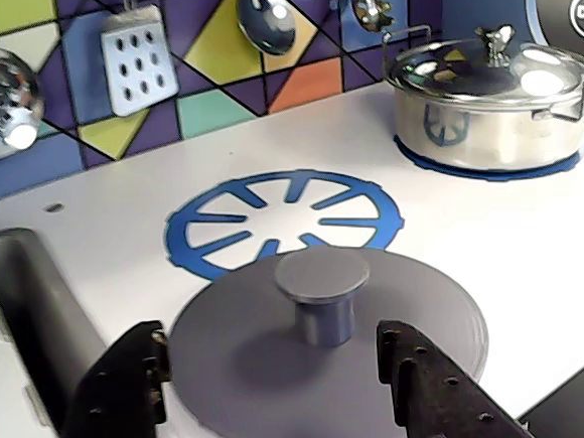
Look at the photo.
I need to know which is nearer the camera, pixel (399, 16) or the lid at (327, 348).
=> The lid at (327, 348).
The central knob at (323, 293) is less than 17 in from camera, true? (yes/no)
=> Yes.
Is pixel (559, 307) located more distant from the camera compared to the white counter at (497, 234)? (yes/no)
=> No.
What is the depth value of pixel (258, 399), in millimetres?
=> 176 mm.
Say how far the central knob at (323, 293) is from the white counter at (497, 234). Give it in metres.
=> 0.101 m.
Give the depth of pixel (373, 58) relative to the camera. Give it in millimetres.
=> 431 mm.
